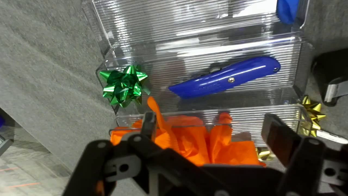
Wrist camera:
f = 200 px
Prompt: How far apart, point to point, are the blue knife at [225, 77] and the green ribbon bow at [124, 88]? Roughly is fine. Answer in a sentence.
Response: The distance from the blue knife at [225, 77] to the green ribbon bow at [124, 88] is 13 cm.

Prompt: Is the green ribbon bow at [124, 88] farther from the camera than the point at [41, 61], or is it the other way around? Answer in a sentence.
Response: Of the green ribbon bow at [124, 88] and the point at [41, 61], the one farther from the camera is the point at [41, 61].

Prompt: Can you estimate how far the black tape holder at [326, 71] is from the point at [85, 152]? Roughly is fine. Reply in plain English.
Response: Straight-line distance, the point at [85, 152] to the black tape holder at [326, 71]: 28 cm.

